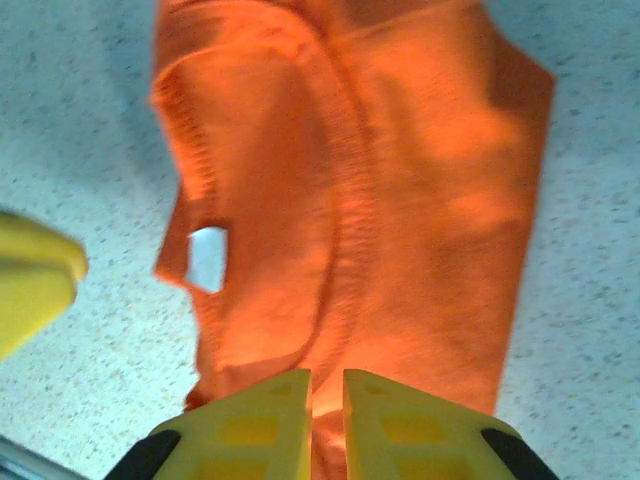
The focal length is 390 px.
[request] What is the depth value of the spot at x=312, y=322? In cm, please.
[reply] 15.8 cm
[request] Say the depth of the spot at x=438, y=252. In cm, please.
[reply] 15.3 cm
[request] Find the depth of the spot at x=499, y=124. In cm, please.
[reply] 13.6 cm
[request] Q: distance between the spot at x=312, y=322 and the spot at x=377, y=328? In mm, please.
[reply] 26 mm
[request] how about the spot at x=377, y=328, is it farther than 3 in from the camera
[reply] yes
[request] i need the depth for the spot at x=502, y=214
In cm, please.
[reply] 15.0 cm
